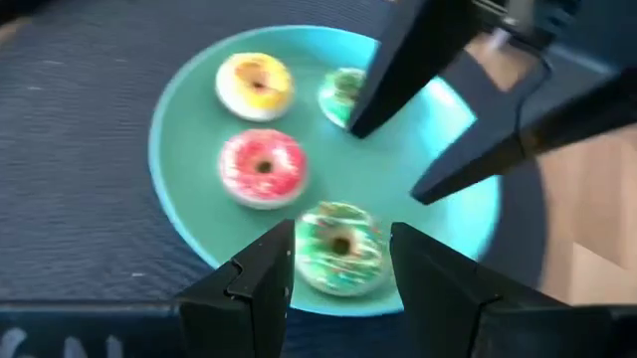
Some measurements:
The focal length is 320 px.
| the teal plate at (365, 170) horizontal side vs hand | right |
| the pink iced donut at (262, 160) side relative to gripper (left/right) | left |
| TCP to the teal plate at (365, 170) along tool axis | 0.101 metres |
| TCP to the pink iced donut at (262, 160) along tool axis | 0.078 metres |
